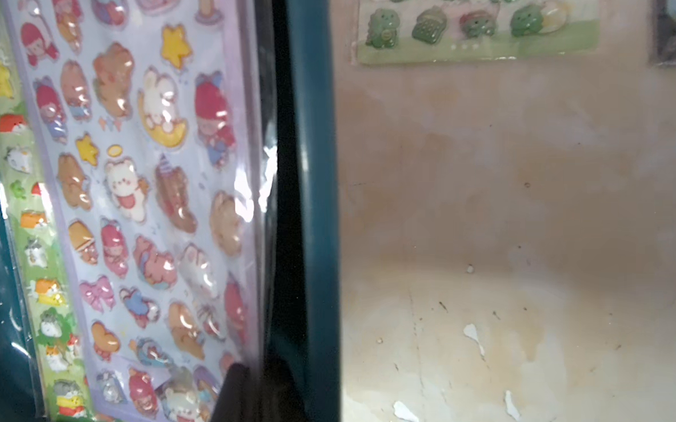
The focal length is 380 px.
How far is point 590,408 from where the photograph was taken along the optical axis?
0.175 m

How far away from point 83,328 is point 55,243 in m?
0.033

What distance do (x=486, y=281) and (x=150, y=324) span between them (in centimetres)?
13.6

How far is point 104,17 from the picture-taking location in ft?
0.284

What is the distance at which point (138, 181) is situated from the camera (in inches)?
4.16

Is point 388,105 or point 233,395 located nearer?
point 233,395

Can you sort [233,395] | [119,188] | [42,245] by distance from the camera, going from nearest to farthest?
[233,395] < [119,188] < [42,245]

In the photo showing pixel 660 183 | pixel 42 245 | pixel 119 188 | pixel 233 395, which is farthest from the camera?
pixel 660 183

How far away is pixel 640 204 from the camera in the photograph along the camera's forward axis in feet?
0.574

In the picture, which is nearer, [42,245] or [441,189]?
[42,245]

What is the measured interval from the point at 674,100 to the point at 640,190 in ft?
0.114

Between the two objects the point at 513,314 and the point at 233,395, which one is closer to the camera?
the point at 233,395

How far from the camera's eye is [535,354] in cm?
17.9

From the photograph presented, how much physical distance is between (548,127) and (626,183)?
32 millimetres

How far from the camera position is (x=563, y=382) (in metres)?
0.177

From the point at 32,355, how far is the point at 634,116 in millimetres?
262

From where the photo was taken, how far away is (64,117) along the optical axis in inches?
4.13

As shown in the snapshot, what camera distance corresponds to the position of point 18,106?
11.2cm

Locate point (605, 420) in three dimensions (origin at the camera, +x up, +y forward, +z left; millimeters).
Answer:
(-71, 175, -95)

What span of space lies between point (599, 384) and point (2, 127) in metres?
0.242

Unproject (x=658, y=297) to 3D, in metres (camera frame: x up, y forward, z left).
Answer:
(-0.028, 0.173, -0.115)

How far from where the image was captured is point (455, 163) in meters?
0.185

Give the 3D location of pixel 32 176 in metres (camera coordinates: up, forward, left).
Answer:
(0.011, 0.120, 0.111)
